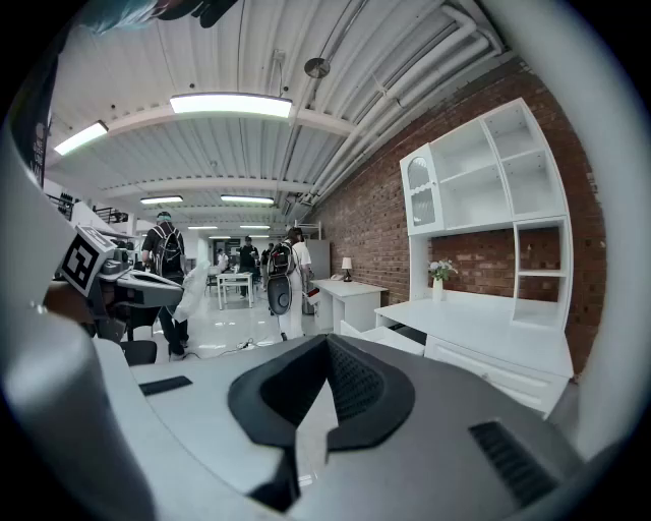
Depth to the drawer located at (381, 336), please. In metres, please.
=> about 0.92 metres
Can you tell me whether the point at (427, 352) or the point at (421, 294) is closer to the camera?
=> the point at (427, 352)
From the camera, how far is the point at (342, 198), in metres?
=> about 2.74 metres
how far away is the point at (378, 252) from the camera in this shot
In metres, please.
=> about 1.90 metres
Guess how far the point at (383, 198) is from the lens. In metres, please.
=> about 1.77 metres
